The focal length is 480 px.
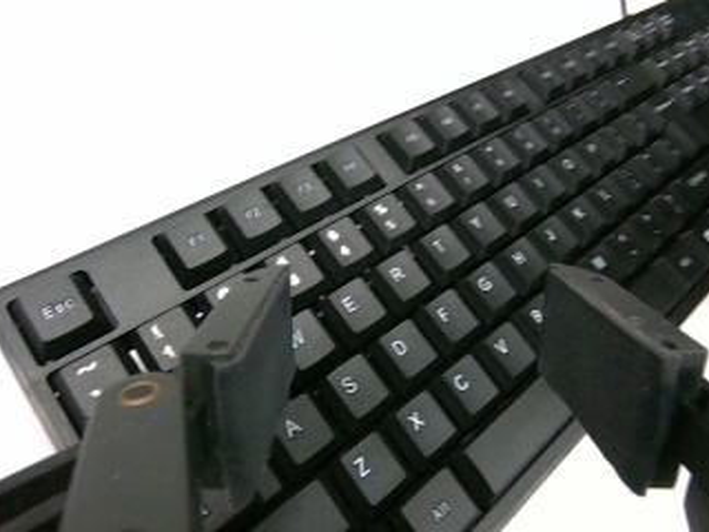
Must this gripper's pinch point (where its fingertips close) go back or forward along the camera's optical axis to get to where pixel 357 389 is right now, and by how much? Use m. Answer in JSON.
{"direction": "forward", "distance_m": 0.019}

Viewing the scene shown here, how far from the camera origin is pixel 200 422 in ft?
0.215

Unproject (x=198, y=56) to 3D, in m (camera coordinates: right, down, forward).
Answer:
(-0.065, -0.087, 0.203)

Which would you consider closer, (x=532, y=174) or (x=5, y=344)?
(x=5, y=344)

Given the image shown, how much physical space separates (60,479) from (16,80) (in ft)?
0.562

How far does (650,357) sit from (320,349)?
3.36 inches

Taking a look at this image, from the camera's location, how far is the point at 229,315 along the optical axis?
0.260ft

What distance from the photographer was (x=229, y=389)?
6.7cm

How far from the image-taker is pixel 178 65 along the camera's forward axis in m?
0.198

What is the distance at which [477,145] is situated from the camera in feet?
0.613

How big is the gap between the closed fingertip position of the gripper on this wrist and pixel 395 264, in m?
0.040

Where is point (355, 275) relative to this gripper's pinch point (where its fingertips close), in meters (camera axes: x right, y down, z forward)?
(-0.015, -0.004, 0.038)

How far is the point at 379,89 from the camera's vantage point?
21.8 centimetres

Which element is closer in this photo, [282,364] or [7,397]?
[282,364]

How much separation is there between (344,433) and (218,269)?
58mm

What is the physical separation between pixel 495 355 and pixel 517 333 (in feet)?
0.039

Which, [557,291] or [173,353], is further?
[173,353]

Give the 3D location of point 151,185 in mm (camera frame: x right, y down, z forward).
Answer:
(-70, -28, 170)

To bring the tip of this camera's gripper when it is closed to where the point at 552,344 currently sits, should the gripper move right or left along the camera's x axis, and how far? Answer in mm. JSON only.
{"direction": "right", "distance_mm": 25}

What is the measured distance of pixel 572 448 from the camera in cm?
14.5

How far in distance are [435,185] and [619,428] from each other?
10.9 cm

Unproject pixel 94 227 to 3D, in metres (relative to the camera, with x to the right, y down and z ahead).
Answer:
(-0.084, -0.012, 0.159)

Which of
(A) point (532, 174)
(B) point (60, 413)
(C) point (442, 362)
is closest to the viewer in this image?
(B) point (60, 413)

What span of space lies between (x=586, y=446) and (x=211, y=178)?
16.2 centimetres

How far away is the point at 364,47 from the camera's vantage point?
0.230 m

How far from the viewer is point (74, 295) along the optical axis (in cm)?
12.6

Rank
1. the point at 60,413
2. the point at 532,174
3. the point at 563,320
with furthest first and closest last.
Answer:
the point at 532,174 → the point at 60,413 → the point at 563,320
